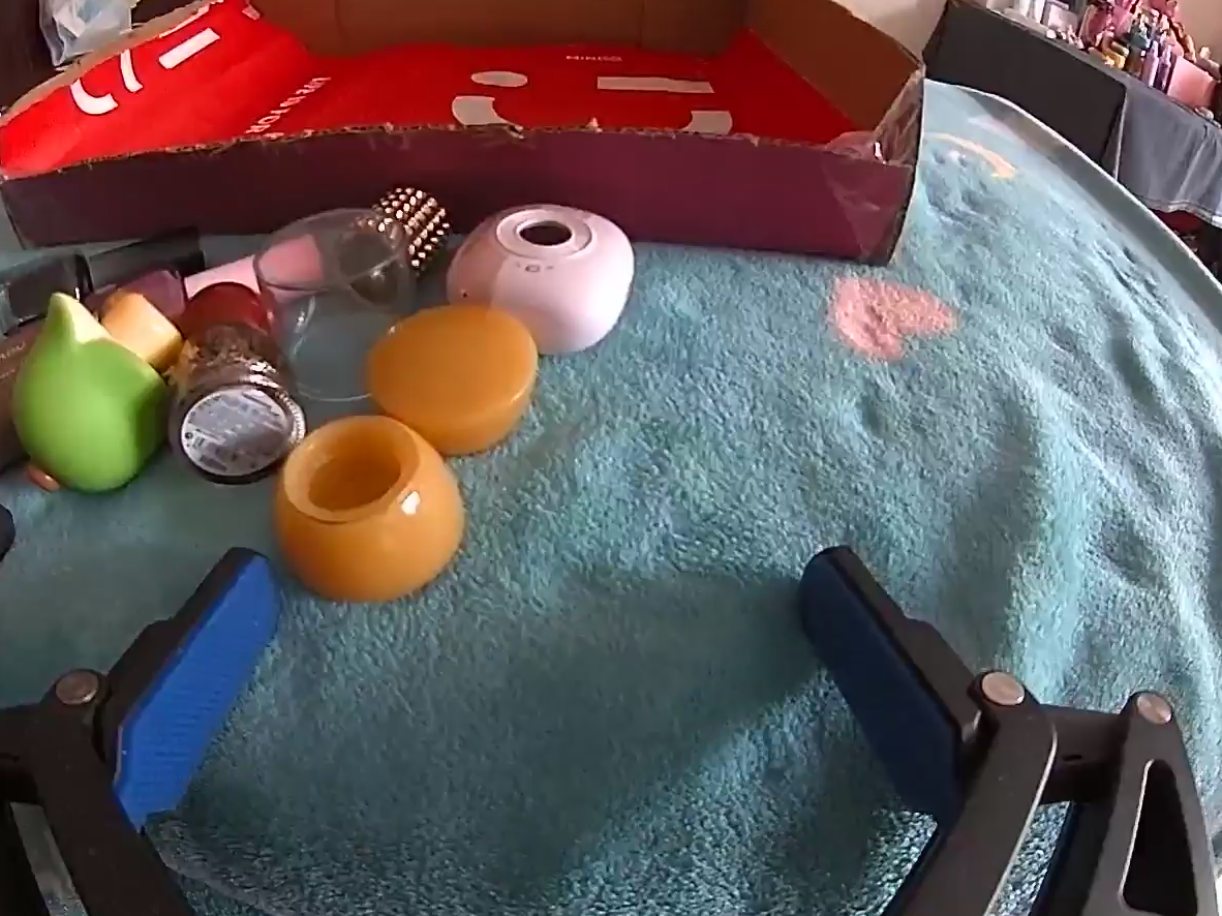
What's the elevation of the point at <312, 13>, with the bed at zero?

1.7 in.

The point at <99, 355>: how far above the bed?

1.3 in.

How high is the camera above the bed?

4.0 in.

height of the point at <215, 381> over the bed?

0.9 in.

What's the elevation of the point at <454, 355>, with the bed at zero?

0.6 in.

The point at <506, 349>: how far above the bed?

0.6 in.

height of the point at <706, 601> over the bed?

0.0 in.

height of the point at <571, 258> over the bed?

0.8 in.

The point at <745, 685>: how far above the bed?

0.0 in.

